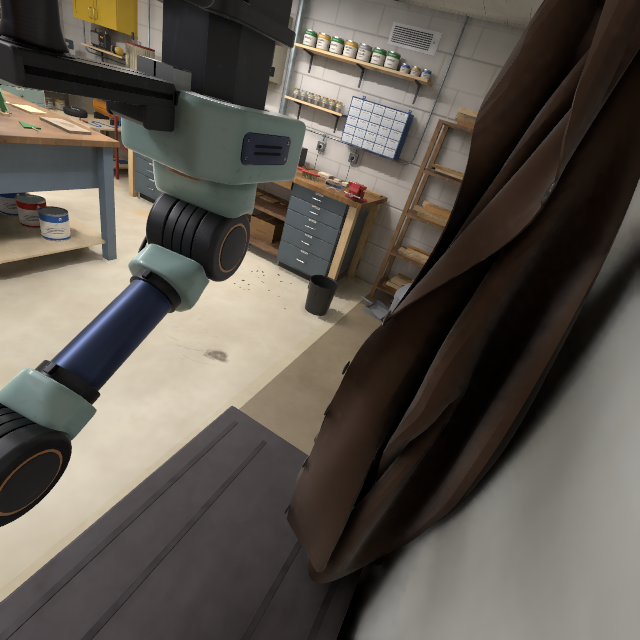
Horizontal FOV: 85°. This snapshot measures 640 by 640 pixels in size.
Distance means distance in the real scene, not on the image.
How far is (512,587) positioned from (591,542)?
7.0 centimetres

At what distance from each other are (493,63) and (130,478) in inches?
139.04

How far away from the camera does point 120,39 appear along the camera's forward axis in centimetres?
406.5

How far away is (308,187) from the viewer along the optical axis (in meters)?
2.925

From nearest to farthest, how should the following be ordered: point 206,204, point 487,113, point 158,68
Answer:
point 487,113
point 158,68
point 206,204

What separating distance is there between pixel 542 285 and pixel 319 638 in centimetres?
56.9

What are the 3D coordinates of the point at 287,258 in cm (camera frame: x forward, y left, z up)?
(332.8, 31.0, 58.7)

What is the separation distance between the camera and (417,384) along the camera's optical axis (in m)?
0.408

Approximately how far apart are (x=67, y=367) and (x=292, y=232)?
2945mm

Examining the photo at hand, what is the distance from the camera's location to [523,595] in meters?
0.196

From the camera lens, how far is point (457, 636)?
24.1cm

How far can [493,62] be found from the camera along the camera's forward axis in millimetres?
2630

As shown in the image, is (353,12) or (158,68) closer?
(158,68)

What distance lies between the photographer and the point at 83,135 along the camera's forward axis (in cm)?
223.7

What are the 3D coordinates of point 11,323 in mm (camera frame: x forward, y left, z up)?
(1937, 1713, -19)

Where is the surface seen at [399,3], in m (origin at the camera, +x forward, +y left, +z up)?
(2.758, -0.629, 2.503)

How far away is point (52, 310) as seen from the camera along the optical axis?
2.109m

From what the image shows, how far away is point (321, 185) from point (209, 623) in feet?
9.632

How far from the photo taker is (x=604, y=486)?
178 millimetres

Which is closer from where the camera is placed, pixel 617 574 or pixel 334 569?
pixel 617 574

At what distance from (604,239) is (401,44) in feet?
11.211

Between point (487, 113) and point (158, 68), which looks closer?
point (487, 113)

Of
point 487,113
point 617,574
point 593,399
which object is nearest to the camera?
point 617,574
